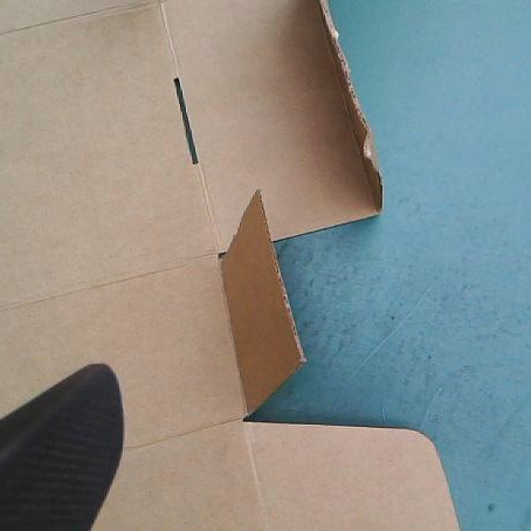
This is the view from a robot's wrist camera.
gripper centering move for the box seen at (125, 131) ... left 13.3 cm; up 1.5 cm
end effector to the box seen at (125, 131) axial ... 27.1 cm
